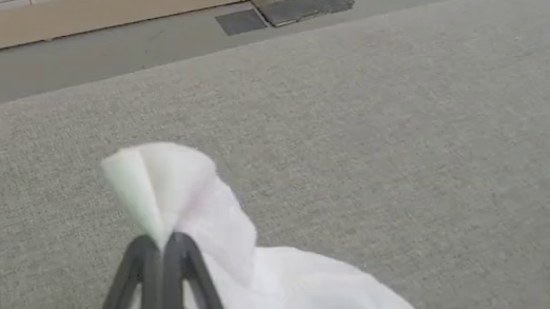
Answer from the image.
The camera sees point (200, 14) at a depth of 34.4 inches.
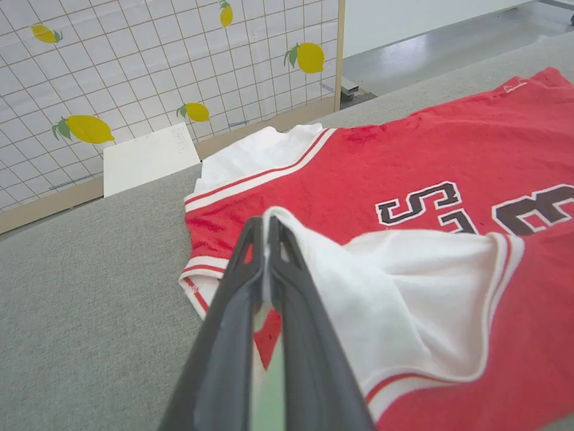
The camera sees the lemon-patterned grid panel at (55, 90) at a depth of 22.2 inches.
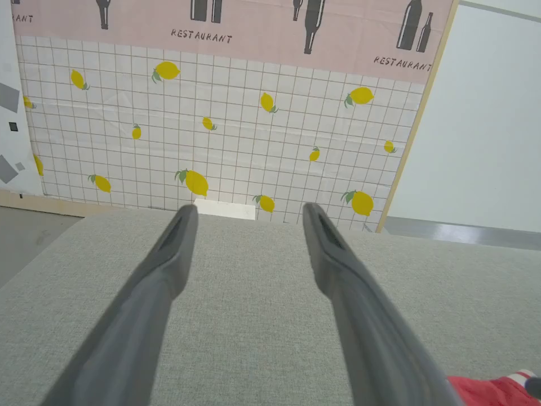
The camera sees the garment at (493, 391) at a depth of 9.8 inches.
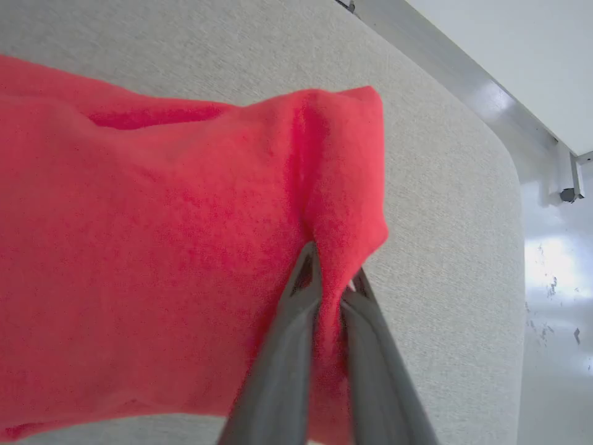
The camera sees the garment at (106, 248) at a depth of 4.4 inches.
